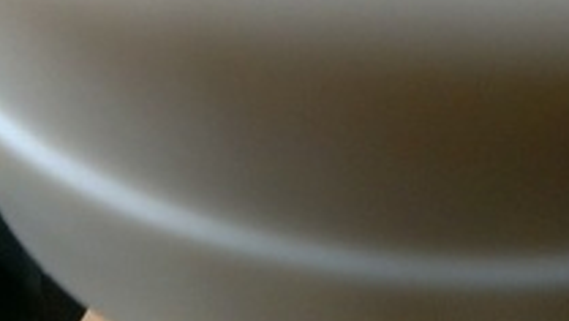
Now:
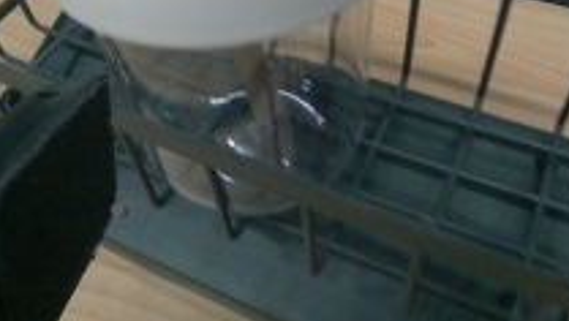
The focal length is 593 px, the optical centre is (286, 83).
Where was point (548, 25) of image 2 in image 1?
out of view
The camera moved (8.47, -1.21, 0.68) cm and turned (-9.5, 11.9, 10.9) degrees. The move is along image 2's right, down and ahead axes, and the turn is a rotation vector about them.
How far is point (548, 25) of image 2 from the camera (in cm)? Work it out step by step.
Same point in image 1: out of view, so can't triangulate
Estimated depth: about 29.3 cm
